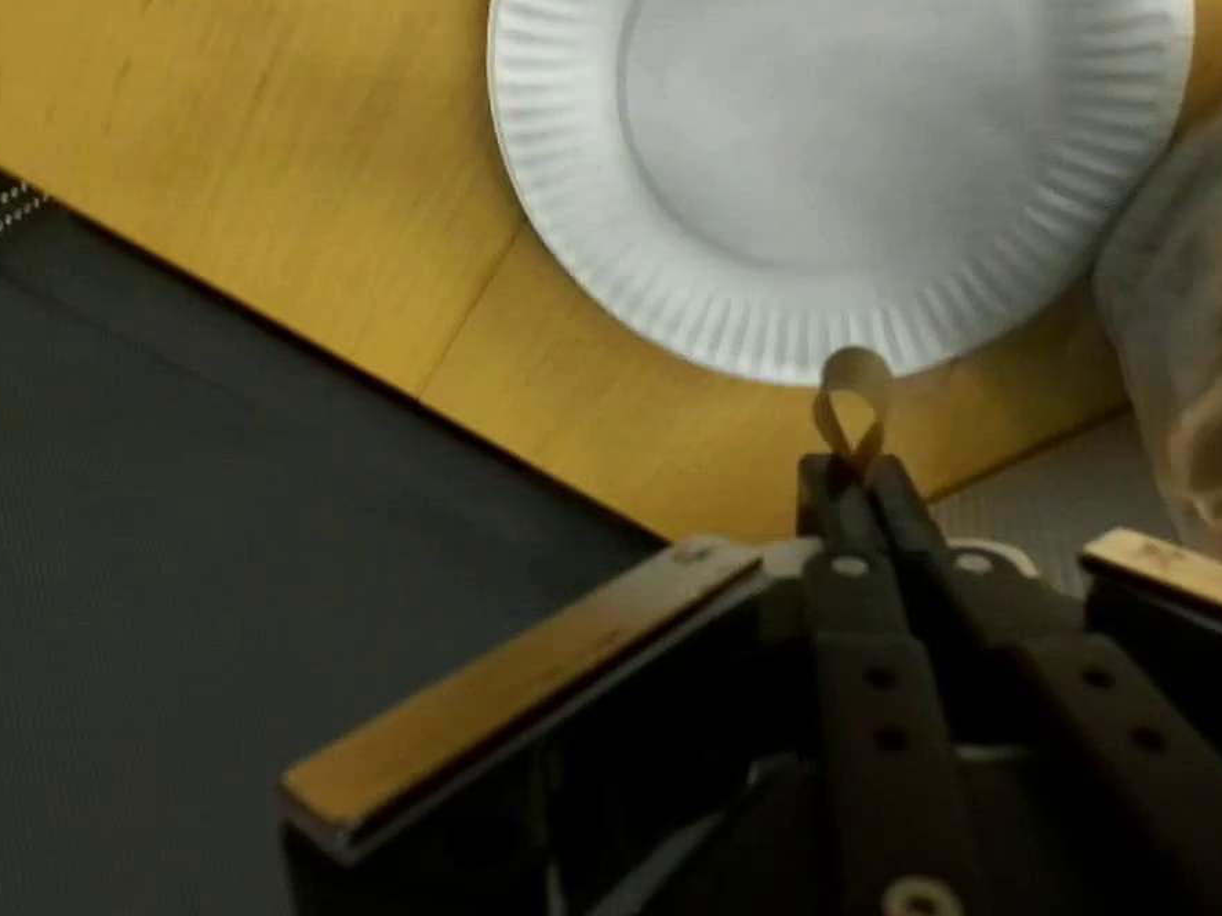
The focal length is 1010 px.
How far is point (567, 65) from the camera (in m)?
0.349
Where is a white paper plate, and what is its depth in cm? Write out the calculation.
Pixel: (835, 113)
Edge pixels: (502, 153), (1156, 153)
Apparent size = 1156 - 502 = 654 px
True size ≈ 22.3 cm
Depth = focal length * true size / apparent size = 1010 * 22.3 / 654 = 34.4 cm
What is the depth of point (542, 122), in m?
0.359
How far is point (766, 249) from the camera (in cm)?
38.3
